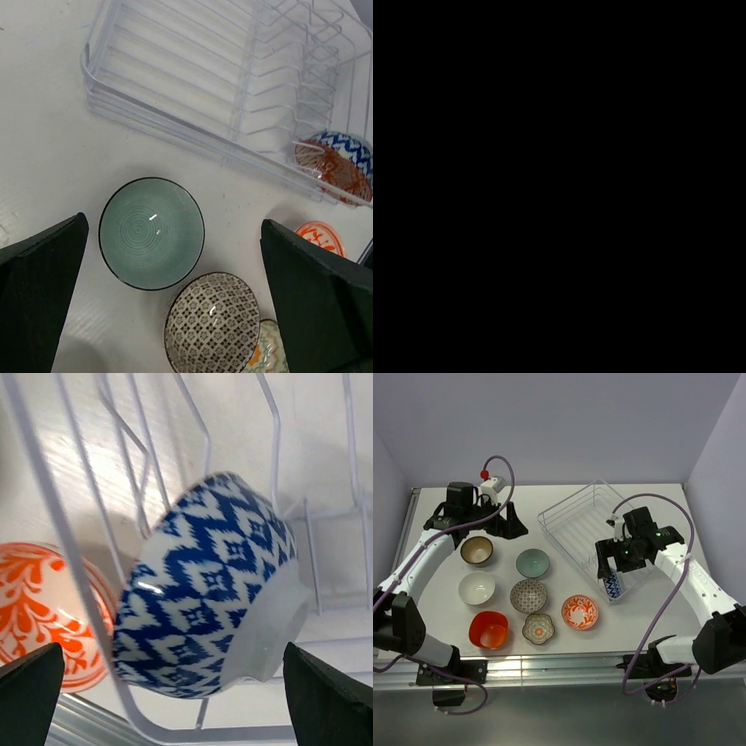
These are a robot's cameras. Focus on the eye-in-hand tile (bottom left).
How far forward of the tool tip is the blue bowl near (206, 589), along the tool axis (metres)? About 0.016 metres
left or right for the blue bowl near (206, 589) Right
